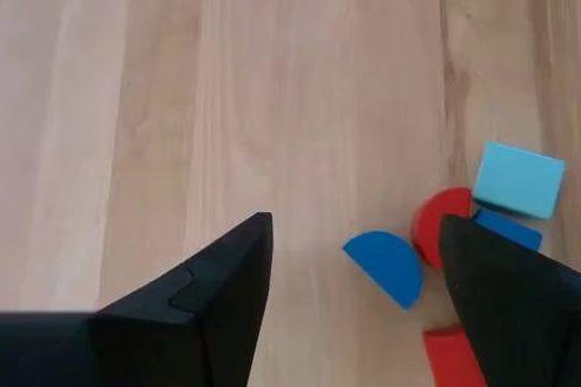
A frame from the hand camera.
Question: Is the x-value of the cyan block at (517, 180) larger than that of the blue half-round block at (385, 266) in the image?
Answer: yes

Question: Trimming the image from the top edge downward, which of the cyan block at (517, 180) or the blue half-round block at (385, 266) stays visible longer?
Answer: the blue half-round block

Question: Turn the image a quarter turn counterclockwise. Which of the blue half-round block at (385, 266) or the cyan block at (517, 180) would then be further left?
Answer: the cyan block

